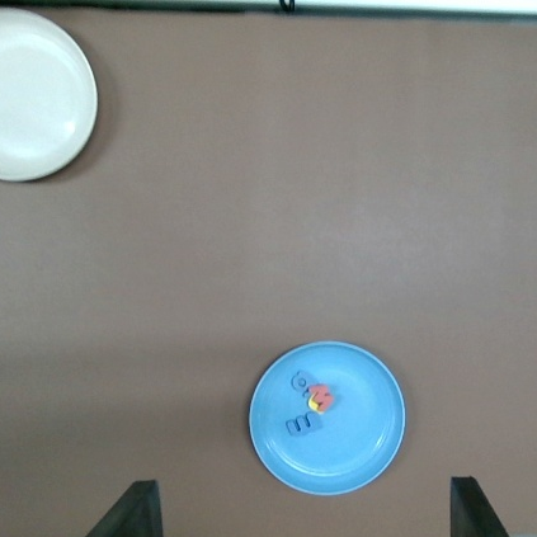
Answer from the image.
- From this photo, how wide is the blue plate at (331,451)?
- The real width of the blue plate at (331,451) is roughly 0.196 meters.
